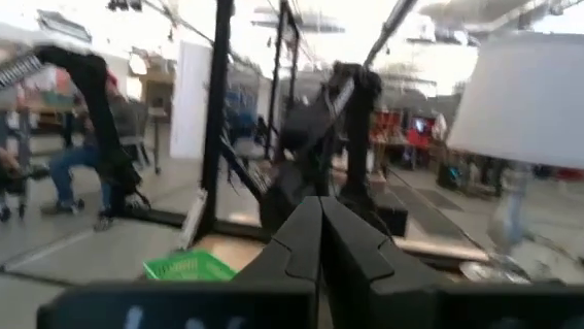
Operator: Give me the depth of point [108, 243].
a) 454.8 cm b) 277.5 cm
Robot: b
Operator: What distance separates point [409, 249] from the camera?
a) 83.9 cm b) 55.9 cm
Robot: a
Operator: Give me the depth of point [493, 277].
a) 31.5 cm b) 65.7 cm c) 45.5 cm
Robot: b
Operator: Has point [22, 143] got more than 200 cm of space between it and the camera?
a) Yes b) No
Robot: a
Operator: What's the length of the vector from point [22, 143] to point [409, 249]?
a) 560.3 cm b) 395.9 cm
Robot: b
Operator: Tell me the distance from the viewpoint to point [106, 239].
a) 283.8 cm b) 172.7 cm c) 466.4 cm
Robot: a
